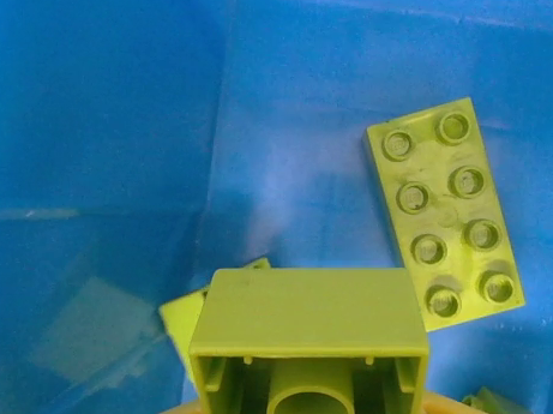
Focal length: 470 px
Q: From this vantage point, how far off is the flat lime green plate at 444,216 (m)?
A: About 0.134 meters.
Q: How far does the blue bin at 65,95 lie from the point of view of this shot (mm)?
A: About 82 millimeters.
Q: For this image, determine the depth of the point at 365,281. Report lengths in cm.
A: About 7.3 centimeters.
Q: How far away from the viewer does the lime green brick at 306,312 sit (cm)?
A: About 6.7 centimeters.
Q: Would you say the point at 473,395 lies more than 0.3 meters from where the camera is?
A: Nope.
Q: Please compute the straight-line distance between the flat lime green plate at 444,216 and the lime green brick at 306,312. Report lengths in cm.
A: About 8.2 centimeters.
